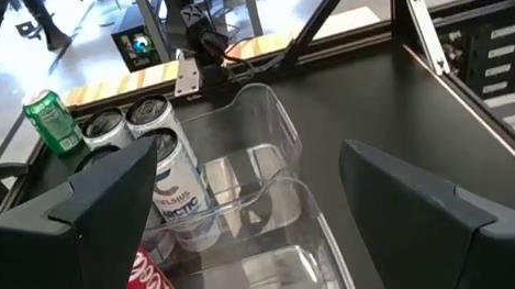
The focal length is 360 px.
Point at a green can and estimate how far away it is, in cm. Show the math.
Pixel: (47, 114)
Endpoints: (34, 94), (72, 149)
Apparent size = √((72 - 34)² + (149 - 94)²) = 67 px
True size ≈ 12.5 cm
Distance = focal length × true size / apparent size = 360 × 12.5 / 67 = 67.2 cm
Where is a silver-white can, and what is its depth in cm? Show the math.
Pixel: (107, 131)
Endpoints: (86, 140), (126, 123)
Apparent size = √((126 - 86)² + (140 - 123)²) = 43 px
True size ≈ 5.1 cm
Distance = focal length × true size / apparent size = 360 × 5.1 / 43 = 42.7 cm
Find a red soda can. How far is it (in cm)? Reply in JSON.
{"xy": [147, 273], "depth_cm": 32.6}
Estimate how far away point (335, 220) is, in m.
0.423
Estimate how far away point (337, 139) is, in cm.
52.4
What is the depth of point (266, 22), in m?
2.841
